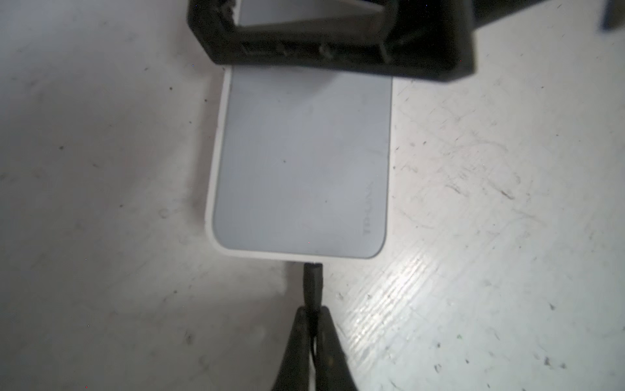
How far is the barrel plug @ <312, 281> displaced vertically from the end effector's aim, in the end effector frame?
Up: 0.5 inches.
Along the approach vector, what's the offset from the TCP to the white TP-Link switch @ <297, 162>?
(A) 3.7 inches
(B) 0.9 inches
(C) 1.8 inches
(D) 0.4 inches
B
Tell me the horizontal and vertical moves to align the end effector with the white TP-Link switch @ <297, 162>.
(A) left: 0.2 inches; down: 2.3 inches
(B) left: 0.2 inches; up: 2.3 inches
B
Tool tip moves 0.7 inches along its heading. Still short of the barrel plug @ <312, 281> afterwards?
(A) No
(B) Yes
A
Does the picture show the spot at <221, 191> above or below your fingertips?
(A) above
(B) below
A
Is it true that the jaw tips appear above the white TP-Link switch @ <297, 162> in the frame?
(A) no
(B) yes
A
